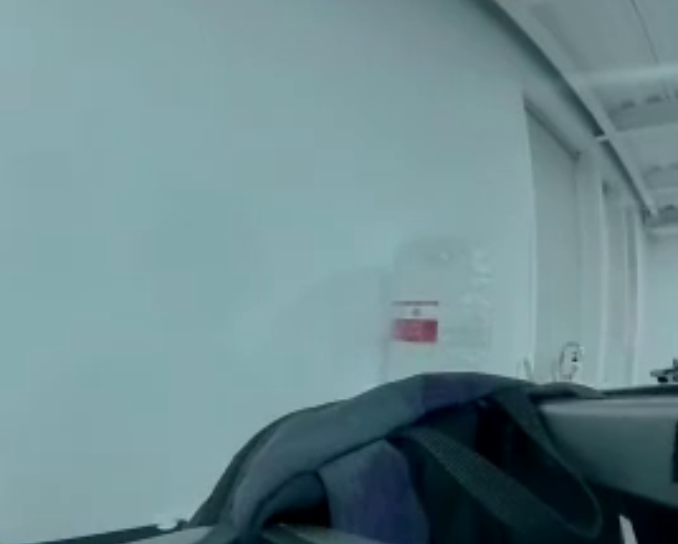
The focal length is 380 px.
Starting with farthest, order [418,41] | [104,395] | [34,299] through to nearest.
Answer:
[418,41] > [104,395] > [34,299]

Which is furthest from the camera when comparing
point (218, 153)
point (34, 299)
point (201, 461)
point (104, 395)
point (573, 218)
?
point (573, 218)

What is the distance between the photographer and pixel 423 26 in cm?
148.4

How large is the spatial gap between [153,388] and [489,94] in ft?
6.13

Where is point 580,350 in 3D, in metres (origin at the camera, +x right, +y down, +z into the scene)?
(1.450, 0.409, 2.177)

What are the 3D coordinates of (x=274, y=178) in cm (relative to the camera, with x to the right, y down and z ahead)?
(-14.9, -22.8, 92.0)

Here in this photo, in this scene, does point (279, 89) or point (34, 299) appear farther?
point (279, 89)

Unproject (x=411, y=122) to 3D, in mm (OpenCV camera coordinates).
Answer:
(250, -500, 1311)

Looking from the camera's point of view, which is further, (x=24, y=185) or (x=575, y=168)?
(x=575, y=168)

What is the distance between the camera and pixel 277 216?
0.91 meters

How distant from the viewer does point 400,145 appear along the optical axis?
4.122 ft

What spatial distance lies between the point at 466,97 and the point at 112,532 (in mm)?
1903

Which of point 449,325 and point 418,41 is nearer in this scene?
point 449,325

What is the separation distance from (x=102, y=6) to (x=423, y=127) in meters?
1.04

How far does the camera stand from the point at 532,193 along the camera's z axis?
6.442ft

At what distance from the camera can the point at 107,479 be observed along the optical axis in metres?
0.57

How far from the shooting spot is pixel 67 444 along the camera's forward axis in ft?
1.76

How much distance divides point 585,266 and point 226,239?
314.1cm

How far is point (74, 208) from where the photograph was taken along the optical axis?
2.002ft

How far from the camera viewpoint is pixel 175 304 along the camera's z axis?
2.366ft

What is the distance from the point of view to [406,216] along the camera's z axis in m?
1.23

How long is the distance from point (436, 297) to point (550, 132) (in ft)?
8.05

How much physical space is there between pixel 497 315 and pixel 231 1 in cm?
142.2
